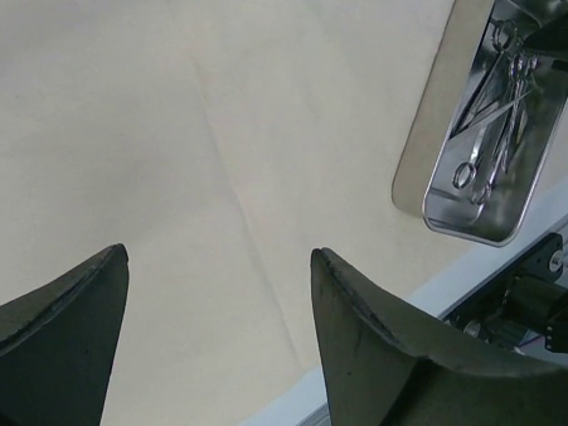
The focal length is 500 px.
1. From the camera's point of view, which is nearer: the spot at (1,271) or the spot at (460,188)?
[A] the spot at (460,188)
[B] the spot at (1,271)
[B] the spot at (1,271)
2. From the camera's point of view, which is nearer: the spot at (102,386) or the spot at (161,366)?
[A] the spot at (161,366)
[B] the spot at (102,386)
[B] the spot at (102,386)
3. From the camera's point of view, which is nearer: the spot at (142,195) or the spot at (484,233)?
[A] the spot at (484,233)
[B] the spot at (142,195)
[B] the spot at (142,195)
4. What distance is the spot at (470,54) from the camera at?
[A] 22.9 centimeters
[B] 42.4 centimeters
[B] 42.4 centimeters
5. Next, the distance between the spot at (1,271) and the spot at (142,195).
[A] 19.8 centimeters
[B] 10.1 centimeters
[C] 38.9 centimeters
[D] 5.2 centimeters
[B] 10.1 centimeters
6. I'm wondering how far the spot at (470,54) is from the spot at (161,366).
[A] 21.4 centimeters
[B] 12.9 centimeters
[C] 59.5 centimeters
[D] 35.7 centimeters
[D] 35.7 centimeters
